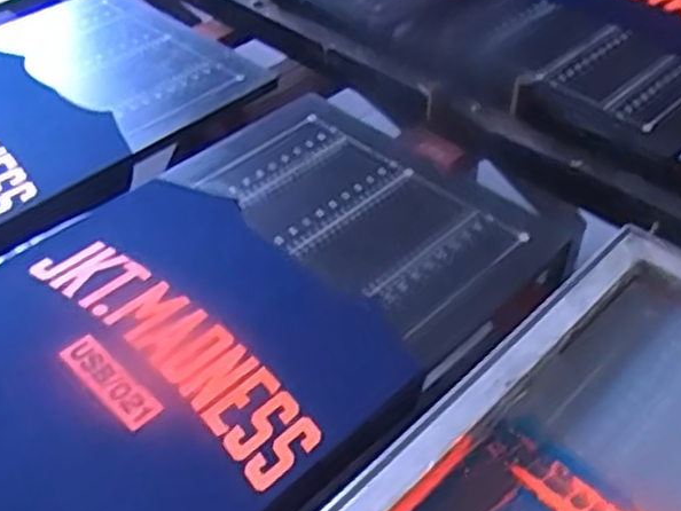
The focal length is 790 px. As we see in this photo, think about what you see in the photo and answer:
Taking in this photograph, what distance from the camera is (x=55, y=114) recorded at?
0.990 m

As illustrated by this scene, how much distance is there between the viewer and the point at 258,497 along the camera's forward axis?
2.046ft

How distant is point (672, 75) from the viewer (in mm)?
1037

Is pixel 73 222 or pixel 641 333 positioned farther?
pixel 73 222

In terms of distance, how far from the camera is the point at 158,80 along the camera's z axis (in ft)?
3.370

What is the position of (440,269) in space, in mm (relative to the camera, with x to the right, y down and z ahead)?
(101, 14, 804)

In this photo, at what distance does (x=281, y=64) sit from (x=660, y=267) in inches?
27.72

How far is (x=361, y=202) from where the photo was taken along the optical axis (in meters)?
0.872

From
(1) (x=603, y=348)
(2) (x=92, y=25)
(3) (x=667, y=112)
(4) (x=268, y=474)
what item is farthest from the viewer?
(2) (x=92, y=25)

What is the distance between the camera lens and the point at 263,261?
0.805 meters

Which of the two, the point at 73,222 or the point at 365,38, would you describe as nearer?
the point at 73,222

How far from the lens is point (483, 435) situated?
656 mm

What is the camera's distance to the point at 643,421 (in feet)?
2.203

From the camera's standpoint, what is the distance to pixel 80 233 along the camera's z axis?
0.820 metres

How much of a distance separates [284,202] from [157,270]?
0.529ft

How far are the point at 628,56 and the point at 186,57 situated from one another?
598mm

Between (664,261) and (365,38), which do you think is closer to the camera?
(664,261)

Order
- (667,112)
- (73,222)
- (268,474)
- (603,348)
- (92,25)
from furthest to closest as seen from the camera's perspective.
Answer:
(92,25) → (667,112) → (73,222) → (603,348) → (268,474)

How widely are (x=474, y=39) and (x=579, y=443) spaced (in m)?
0.630

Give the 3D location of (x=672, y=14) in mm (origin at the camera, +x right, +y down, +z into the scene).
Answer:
(488, -356, 1164)

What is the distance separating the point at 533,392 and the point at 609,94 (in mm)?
494

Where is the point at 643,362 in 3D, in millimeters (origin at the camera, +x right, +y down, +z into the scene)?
(271, 95, 712)

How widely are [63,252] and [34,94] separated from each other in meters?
0.313
